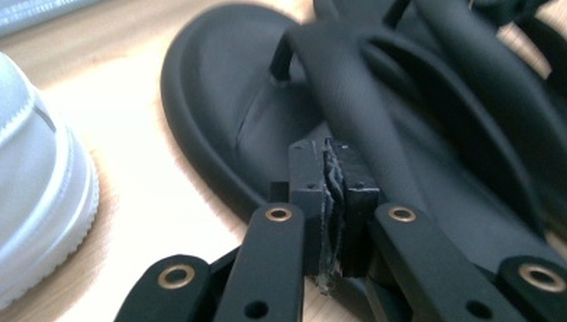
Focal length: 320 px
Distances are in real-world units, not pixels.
Operator: What distance is there between the point at (112, 108) and the point at (270, 170)?
Robot: roughly 8.7 centimeters
Operator: What distance is there between the point at (396, 228) and the point at (167, 244)?
Robot: roughly 10.7 centimeters
Operator: What distance is there between the point at (512, 21) and the point at (254, 42)?
Robot: roughly 14.5 centimeters
Operator: Please tell me the depth of the point at (512, 21) as seen from the camera.
Robot: roughly 17.2 centimeters
Operator: Depth of the point at (167, 244) from the viewer?
Robot: roughly 14.0 centimeters
Operator: The point at (270, 170) closer than 7 centimeters to the lens?
Robot: nope
Operator: What depth would a depth sensor at the camera report for the point at (112, 108)?
Robot: roughly 16.0 centimeters
Operator: How far is the point at (396, 228) from where the picture was taken?
Robot: roughly 6.8 centimeters
